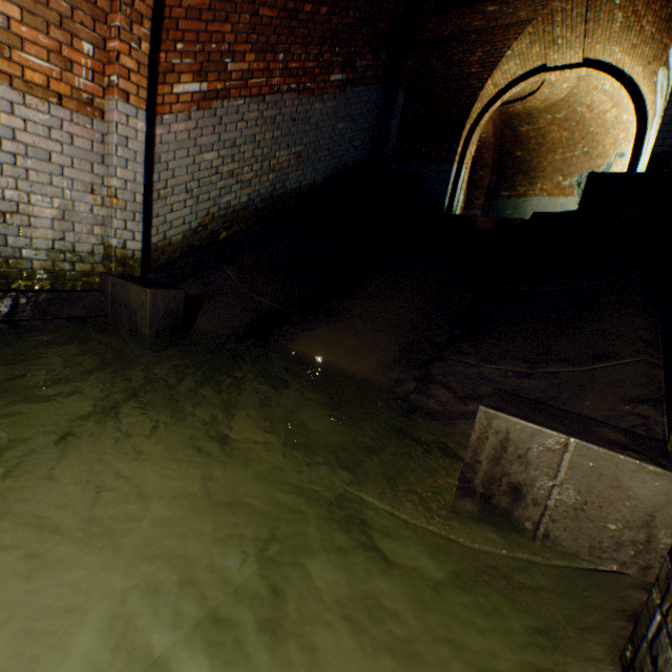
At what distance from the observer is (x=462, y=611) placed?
4.15 feet

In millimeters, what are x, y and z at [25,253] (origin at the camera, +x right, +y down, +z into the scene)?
(-2682, -712, 2904)

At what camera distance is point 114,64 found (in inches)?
114

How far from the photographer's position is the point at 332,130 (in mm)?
5645

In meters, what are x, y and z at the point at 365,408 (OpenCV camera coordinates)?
(0.23, 0.57, 2.61)

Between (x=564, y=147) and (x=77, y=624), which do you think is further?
(x=564, y=147)

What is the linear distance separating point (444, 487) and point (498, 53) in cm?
1115

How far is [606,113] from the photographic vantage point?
1004 centimetres

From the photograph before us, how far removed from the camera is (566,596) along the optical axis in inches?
48.9

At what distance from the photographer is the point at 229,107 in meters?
4.05

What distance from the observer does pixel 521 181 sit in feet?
44.8

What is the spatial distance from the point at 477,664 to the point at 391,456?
1089 millimetres

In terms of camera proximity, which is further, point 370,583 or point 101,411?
point 101,411

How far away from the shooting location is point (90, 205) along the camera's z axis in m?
3.19

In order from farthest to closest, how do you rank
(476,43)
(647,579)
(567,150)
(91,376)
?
(567,150) > (476,43) > (91,376) > (647,579)

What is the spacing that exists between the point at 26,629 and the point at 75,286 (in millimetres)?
2948

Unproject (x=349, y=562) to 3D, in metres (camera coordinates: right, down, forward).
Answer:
(0.06, 1.00, 1.49)

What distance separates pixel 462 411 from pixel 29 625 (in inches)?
91.4

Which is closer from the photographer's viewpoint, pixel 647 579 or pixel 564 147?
pixel 647 579

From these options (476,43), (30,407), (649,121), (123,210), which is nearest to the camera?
(30,407)

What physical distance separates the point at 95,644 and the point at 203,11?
499 cm

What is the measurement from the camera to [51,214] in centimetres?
298

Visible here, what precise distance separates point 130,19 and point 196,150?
3.83ft
